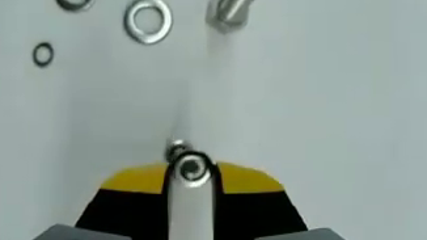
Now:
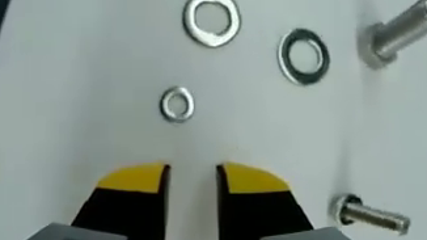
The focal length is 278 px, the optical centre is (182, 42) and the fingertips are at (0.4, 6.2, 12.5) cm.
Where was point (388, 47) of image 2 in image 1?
[232, 13]
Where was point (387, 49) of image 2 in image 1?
[231, 15]
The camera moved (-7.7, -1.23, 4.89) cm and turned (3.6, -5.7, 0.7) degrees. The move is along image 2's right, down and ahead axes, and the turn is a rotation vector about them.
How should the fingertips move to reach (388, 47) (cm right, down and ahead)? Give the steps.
In image 1: (232, 13)
Lens distortion: too large to triangulate
Depth by eye ≈ 14.1 cm
Right of the camera ≈ 13.0 cm
Down from the camera ≈ 0.3 cm
From the fingertips = (right, down, depth) - fingertips = (13.0, 0.3, 14.1) - (0.4, 6.2, 12.5) = (12.6, -5.9, 1.6) cm
Would closing now pinch that exact spot? no
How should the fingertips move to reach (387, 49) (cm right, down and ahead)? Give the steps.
In image 1: (231, 15)
Lens distortion: too large to triangulate
Depth by eye ≈ 14.2 cm
Right of the camera ≈ 13.0 cm
Down from the camera ≈ 0.4 cm
From the fingertips = (right, down, depth) - fingertips = (13.0, 0.4, 14.2) - (0.4, 6.2, 12.5) = (12.6, -5.8, 1.7) cm
Would closing now pinch that exact spot? no
